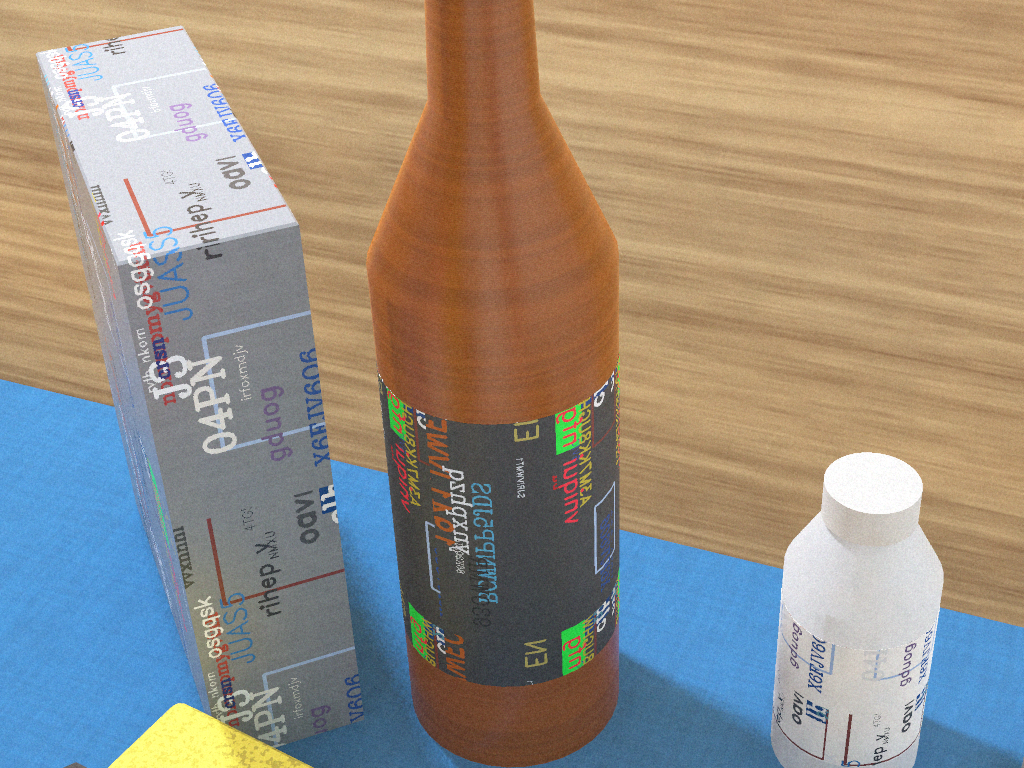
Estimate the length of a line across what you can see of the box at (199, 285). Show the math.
Real size ≈ 25.5 cm
Edge pixels: (143, 33), (301, 738)
Size in pixels = sqrt((301 - 143)^2 + (738 - 33)^2) = 722 px
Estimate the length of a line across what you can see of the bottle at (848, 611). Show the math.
Real size ≈ 4.9 cm
Edge pixels: (780, 606), (937, 618)
Size in pixels = sqrt((937 - 780)^2 + (618 - 606)^2) = 157 px
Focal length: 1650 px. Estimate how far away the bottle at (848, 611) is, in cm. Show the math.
Depth = focal length * real size / size in pixels = 1650 * 4.9 / 157 = 51.5 cm
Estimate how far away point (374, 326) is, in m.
0.50
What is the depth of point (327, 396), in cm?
88.1
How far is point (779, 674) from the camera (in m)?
0.55
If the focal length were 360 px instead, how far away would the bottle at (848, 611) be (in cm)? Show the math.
Depth = focal length * real size / size in pixels = 360 * 4.9 / 157 = 11.2 cm
